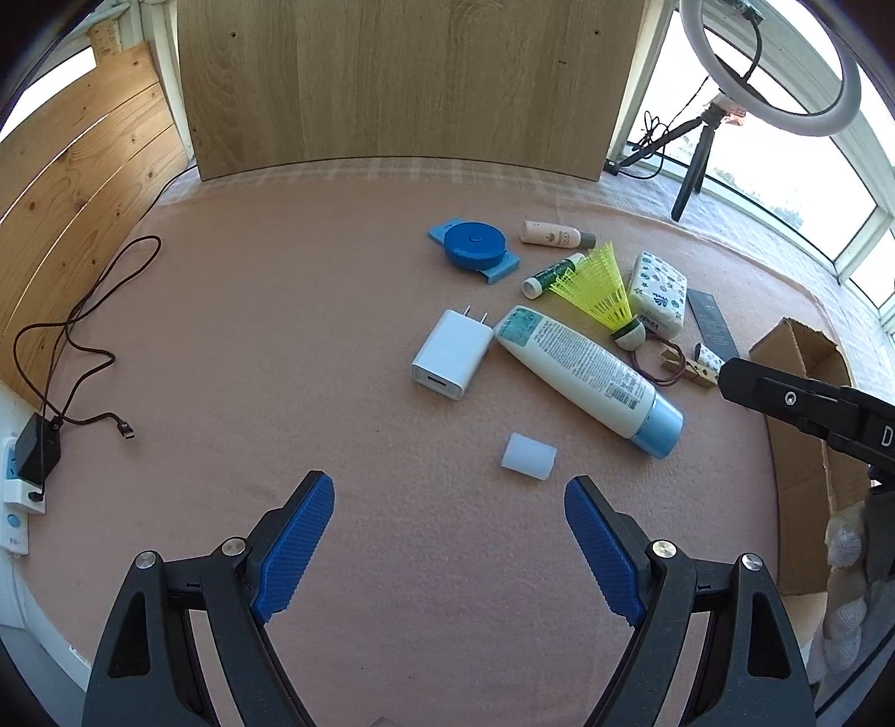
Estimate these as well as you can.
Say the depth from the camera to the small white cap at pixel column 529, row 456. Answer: The depth is 19.1 centimeters.
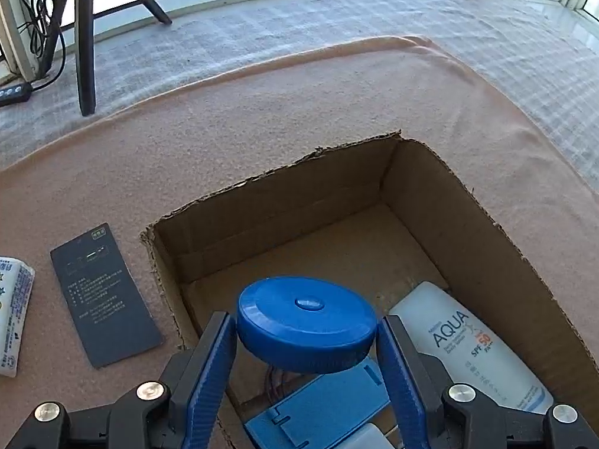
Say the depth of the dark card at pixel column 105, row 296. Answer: The depth is 20.4 centimeters.
